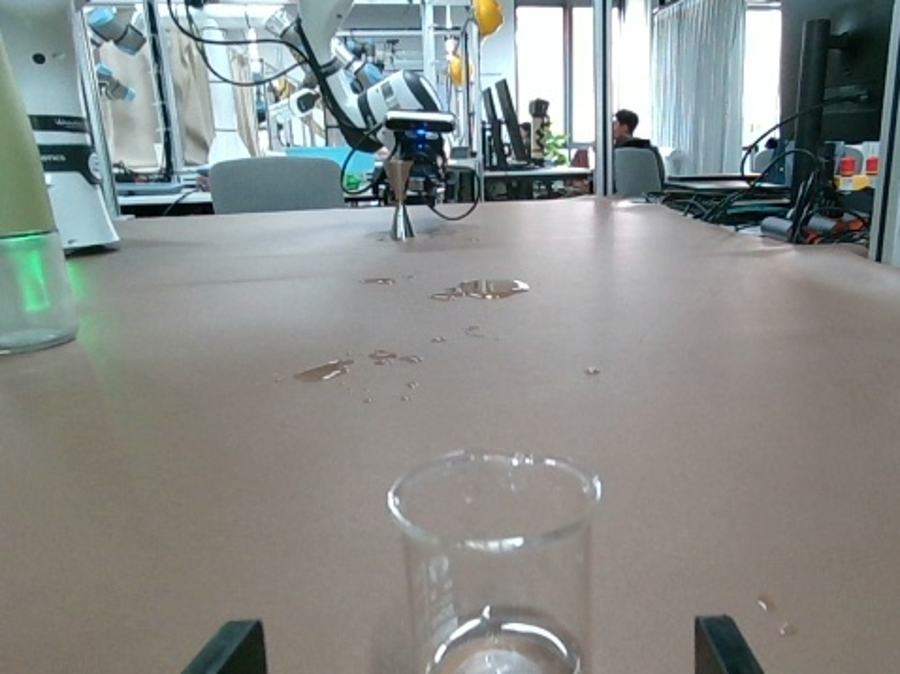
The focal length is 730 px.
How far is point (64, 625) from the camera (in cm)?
22.0
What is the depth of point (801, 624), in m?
0.213
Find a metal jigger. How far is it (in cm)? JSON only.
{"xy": [396, 168], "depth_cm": 109.1}
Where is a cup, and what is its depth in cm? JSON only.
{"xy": [496, 526], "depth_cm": 27.3}
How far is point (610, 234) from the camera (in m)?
1.112
